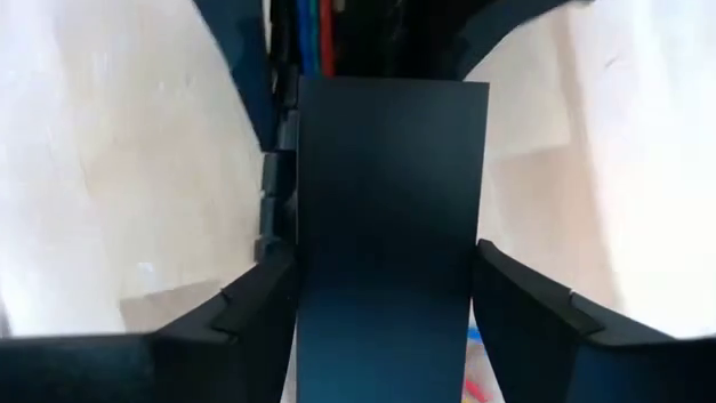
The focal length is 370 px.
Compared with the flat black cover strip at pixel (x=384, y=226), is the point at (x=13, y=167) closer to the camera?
Nope.
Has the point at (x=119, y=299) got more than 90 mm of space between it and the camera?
Yep.
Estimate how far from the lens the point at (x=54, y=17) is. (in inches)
6 in.
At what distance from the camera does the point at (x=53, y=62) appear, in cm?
It's roughly 16 cm from the lens.
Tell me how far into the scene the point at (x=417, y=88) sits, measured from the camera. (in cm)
10 cm.
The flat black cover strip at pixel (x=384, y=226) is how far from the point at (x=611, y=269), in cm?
15 cm
